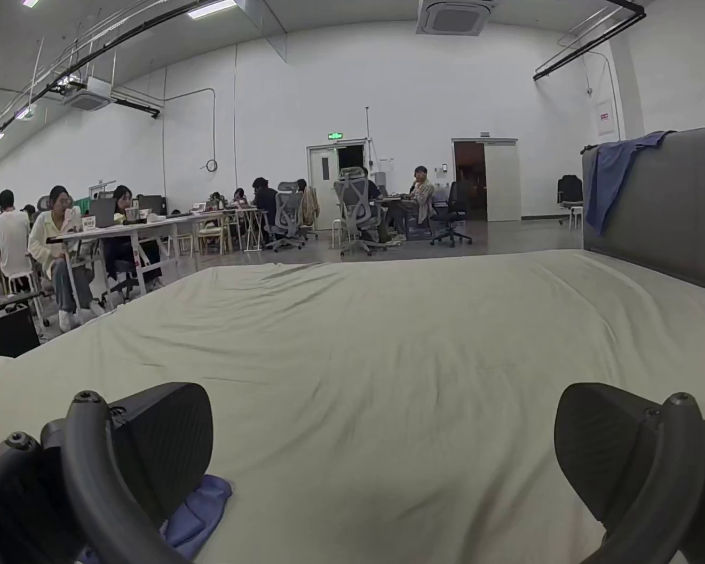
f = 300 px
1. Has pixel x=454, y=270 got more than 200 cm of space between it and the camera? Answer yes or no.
No.
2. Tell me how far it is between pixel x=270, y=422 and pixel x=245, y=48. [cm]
897.6
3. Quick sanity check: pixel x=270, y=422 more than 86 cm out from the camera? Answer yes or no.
No.
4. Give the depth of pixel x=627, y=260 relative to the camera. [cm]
90.5
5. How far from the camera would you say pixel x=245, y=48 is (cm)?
615.2
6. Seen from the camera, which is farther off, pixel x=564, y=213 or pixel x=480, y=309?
pixel x=564, y=213
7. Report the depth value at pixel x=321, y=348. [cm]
64.0
